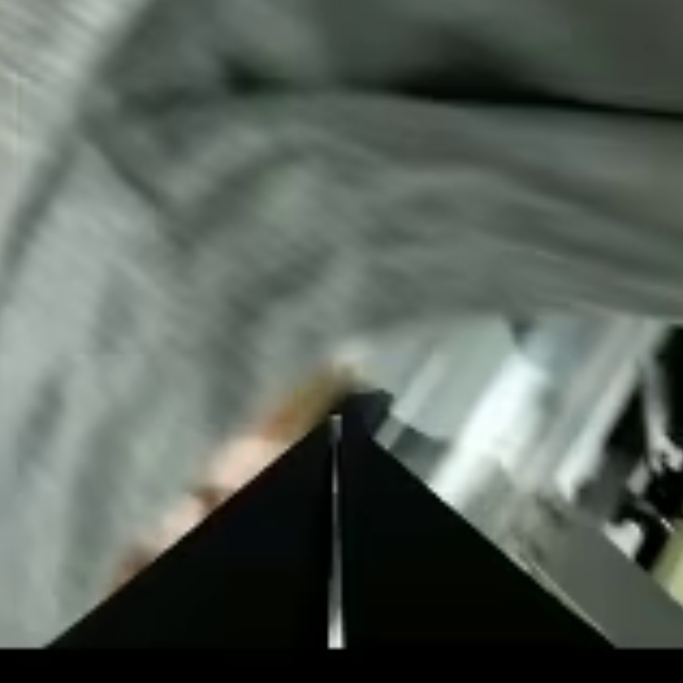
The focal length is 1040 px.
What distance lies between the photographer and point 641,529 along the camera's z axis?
0.692 metres

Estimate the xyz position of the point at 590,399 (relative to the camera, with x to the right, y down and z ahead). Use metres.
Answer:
(0.127, 0.030, 0.533)

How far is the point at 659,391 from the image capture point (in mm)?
587

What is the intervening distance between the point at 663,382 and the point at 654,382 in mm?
14

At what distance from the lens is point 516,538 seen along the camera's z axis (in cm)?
50.6

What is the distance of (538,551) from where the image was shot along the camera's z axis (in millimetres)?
498

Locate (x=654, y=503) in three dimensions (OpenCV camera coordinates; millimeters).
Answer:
(205, 106, 687)

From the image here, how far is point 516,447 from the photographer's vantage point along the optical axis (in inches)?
19.40

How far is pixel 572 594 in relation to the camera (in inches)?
19.00

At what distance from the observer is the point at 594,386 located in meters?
0.534

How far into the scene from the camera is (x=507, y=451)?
484mm

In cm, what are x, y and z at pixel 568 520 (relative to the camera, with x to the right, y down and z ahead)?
(10.9, 8.7, 50.6)

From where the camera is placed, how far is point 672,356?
57.9 cm
